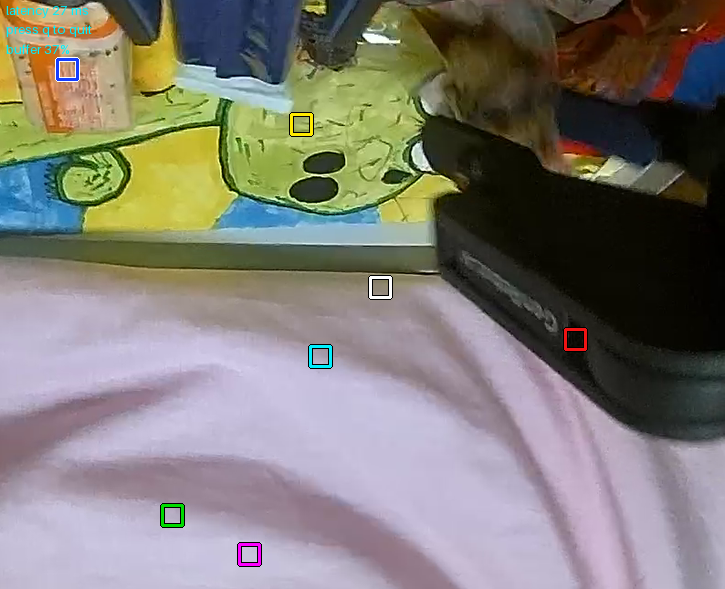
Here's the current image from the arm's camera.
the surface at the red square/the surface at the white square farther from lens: surface at the white square
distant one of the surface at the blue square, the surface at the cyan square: surface at the cyan square
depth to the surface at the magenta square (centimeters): 34.0
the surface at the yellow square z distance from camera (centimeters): 28.1
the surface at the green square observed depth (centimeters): 32.1
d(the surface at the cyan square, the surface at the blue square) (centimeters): 19.5
